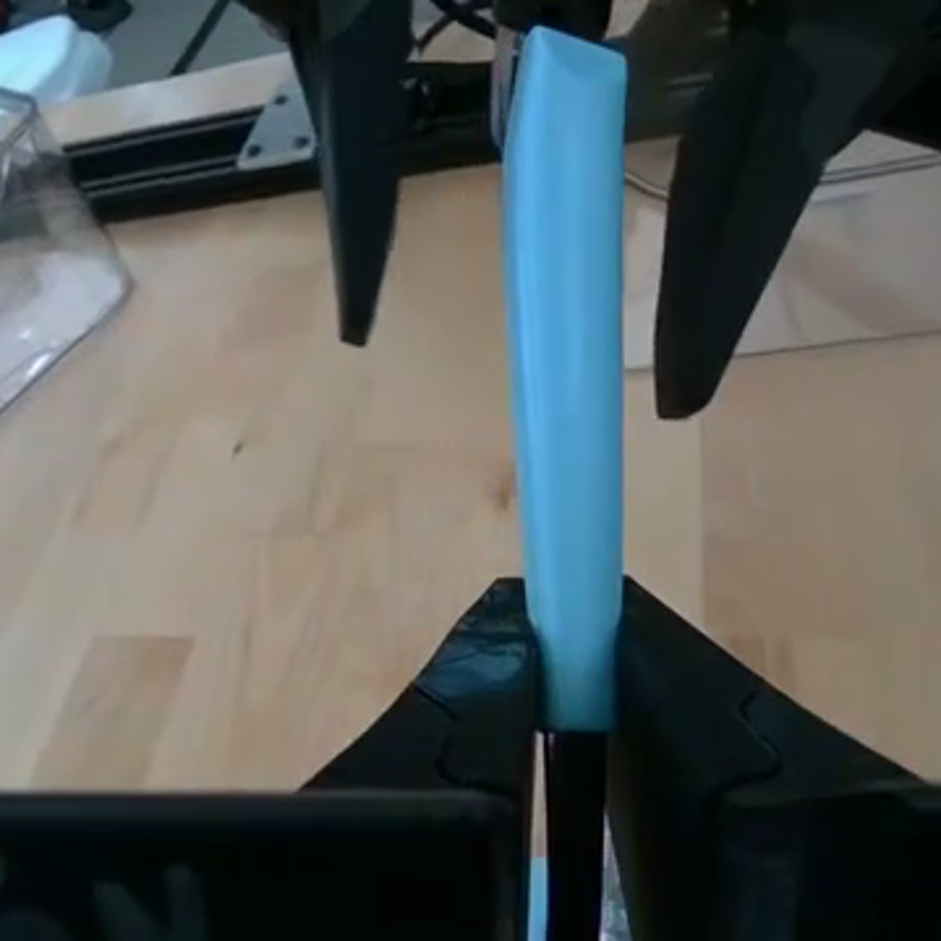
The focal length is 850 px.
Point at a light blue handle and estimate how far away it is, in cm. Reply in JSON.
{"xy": [565, 139], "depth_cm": 10.5}
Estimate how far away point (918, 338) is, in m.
0.32
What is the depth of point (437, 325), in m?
0.40
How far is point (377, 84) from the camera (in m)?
0.12
